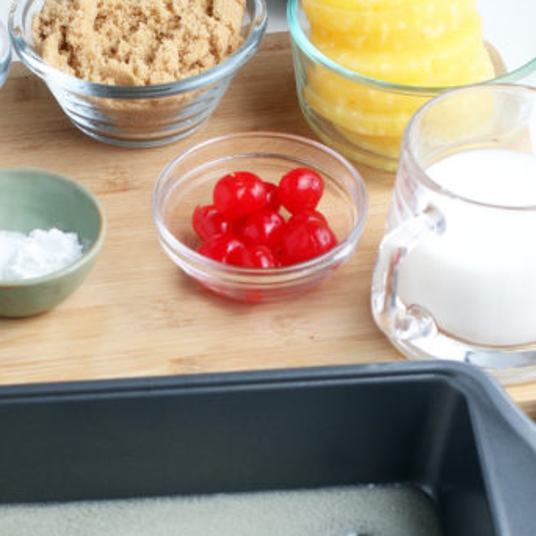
<question>please estimate depth for the small glass bowl near (137,99)
Use cm. No need to be exact.</question>
<answer>97</answer>
<question>Is the glass bowl of maraschino cherry near (259,213) nearer than 150 cm to the camera or not? (Y/N)</question>
<answer>Y</answer>
<question>Along the viewing direction, how far away is the green ceramic bowl near (11,215)? Use cm. No need to be exact.</question>
<answer>96</answer>
